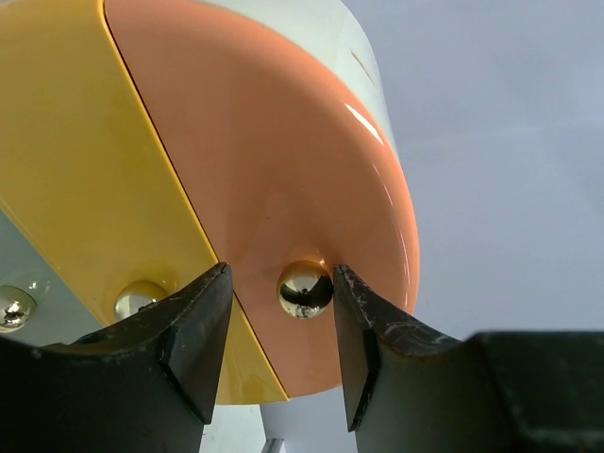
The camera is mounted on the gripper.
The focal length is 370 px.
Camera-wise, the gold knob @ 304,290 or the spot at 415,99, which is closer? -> the gold knob @ 304,290
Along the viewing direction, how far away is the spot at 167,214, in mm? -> About 138 mm from the camera.
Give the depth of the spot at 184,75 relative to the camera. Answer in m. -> 0.108 m from the camera.
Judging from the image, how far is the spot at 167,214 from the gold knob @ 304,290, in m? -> Roughly 0.059 m in a straight line.
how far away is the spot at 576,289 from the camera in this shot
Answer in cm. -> The camera is 53.2 cm from the spot at 576,289.
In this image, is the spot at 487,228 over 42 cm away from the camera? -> Yes.
